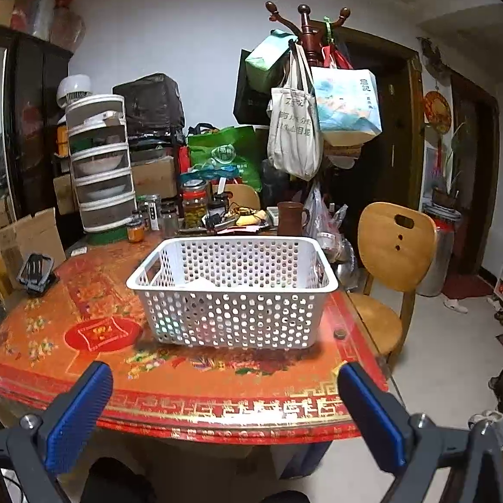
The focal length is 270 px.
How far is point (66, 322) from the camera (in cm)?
53.0
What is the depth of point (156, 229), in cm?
104.6
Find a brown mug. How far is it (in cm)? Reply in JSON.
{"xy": [292, 225], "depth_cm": 86.6}
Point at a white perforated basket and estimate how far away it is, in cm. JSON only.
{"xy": [255, 291], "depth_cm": 35.3}
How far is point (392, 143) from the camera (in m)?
1.820
